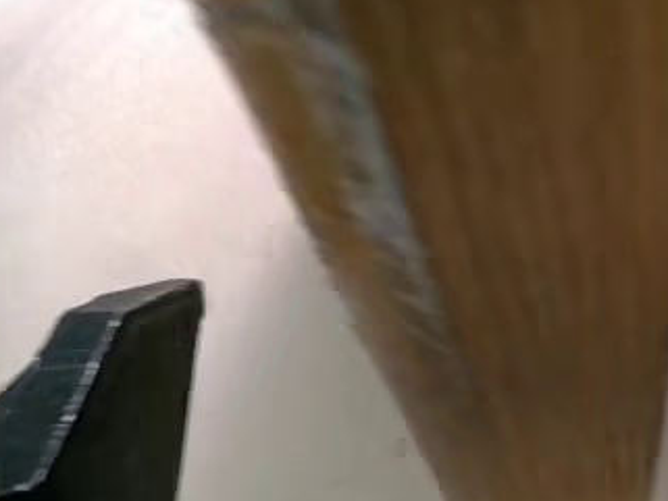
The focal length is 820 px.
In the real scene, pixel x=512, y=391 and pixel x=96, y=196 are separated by 171 mm, point to point.
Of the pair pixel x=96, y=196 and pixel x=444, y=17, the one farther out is pixel x=96, y=196.
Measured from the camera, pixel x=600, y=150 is 61 mm away.
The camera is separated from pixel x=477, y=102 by 59 mm.
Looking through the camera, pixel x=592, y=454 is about 82 mm away.
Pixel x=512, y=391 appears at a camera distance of 78 mm.
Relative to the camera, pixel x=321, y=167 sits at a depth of 65 mm.
